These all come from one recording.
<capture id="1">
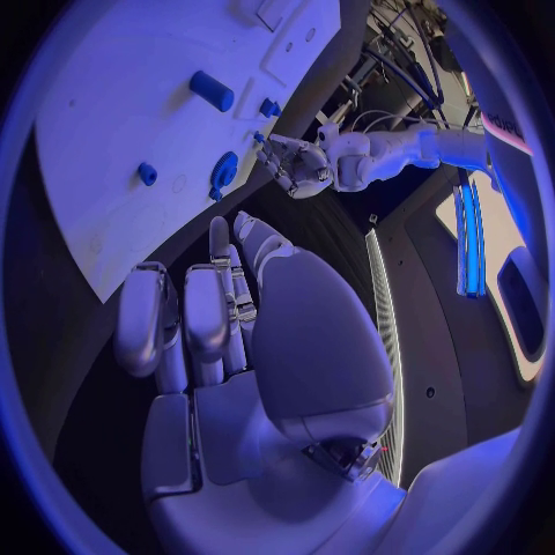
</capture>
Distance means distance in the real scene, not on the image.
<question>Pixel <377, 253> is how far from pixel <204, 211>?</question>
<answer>2746mm</answer>
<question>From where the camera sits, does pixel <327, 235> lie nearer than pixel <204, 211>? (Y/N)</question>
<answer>N</answer>
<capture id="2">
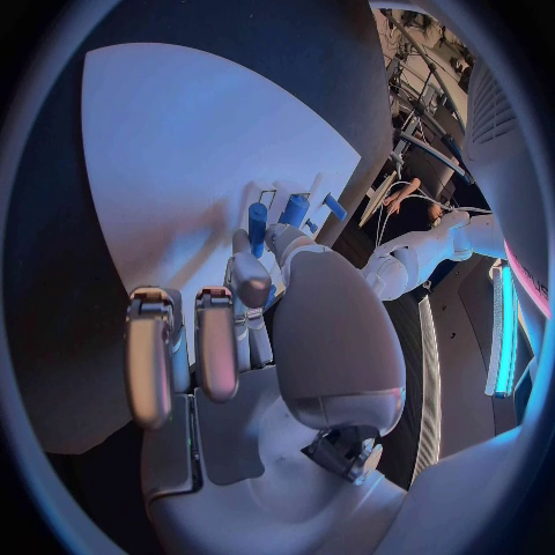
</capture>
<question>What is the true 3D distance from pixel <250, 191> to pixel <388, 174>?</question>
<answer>1700mm</answer>
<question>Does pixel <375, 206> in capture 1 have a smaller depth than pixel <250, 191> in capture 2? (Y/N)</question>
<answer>N</answer>
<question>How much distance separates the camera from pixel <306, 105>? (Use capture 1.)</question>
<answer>370mm</answer>
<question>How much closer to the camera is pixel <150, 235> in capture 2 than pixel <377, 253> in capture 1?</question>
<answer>2188mm</answer>
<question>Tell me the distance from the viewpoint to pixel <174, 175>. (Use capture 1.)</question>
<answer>150mm</answer>
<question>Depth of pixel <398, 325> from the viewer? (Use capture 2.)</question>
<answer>1454mm</answer>
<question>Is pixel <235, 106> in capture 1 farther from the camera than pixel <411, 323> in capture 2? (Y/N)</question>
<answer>N</answer>
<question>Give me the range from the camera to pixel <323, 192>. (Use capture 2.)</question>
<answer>240mm</answer>
